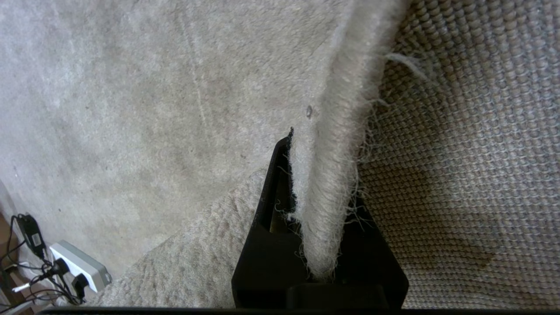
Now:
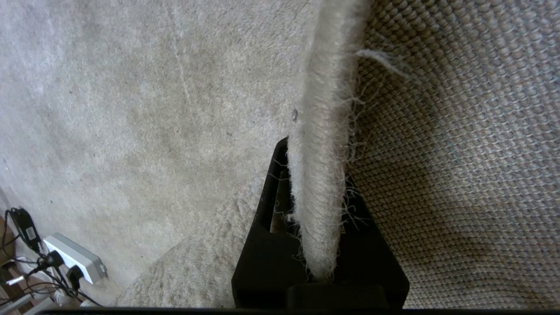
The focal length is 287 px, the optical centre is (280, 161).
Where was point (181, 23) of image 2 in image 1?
[201, 52]
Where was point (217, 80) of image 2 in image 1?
[233, 105]
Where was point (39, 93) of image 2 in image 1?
[55, 107]
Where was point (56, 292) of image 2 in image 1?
[58, 299]
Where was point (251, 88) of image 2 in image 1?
[266, 115]
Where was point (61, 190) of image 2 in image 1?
[70, 199]
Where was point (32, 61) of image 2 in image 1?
[50, 76]
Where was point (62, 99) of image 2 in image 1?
[77, 113]
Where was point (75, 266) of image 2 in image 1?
[80, 274]
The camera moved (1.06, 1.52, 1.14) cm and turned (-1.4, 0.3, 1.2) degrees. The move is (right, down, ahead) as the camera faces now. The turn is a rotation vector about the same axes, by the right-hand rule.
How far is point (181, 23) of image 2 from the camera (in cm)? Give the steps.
Match in image 1: (201, 52)
Lens distortion: small
Corrected for the turn = (201, 52) rotated by (1.4, -0.3, -1.2) degrees = (196, 45)
Parallax in y = 45 - 23 = 22 px
Pixels from centre = 45 - 161 = -116 px
Depth = (focal length · move down - pixels from centre · move ahead) / parallax = (287 · 1.52 - (-116) · 1.14) / 22 = (436.24 - (-132.24)) / 22 = 568.48 / 22 = 25.8 cm
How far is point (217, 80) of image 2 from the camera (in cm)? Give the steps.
Match in image 1: (233, 105)
Lens distortion: small
Corrected for the turn = (233, 105) rotated by (1.4, -0.3, -1.2) degrees = (230, 99)
Parallax in y = 99 - 80 = 19 px
Pixels from centre = 99 - 161 = -62 px
Depth = (focal length · move down - pixels from centre · move ahead) / parallax = (287 · 1.52 - (-62) · 1.14) / 19 = (436.24 - (-70.68)) / 19 = 506.92 / 19 = 26.7 cm
